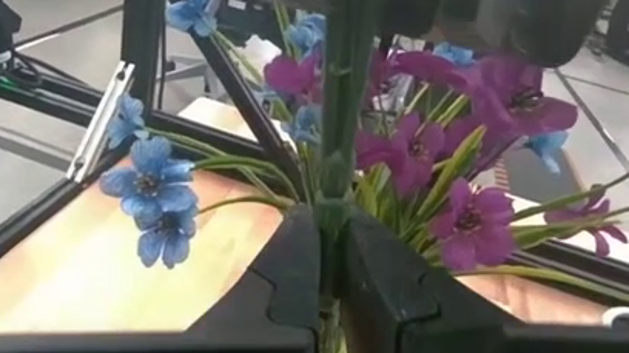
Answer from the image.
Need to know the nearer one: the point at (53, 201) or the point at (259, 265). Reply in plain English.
The point at (259, 265) is closer to the camera.
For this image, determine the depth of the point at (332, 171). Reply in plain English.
It's roughly 0.100 m from the lens.
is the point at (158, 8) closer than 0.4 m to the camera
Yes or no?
No
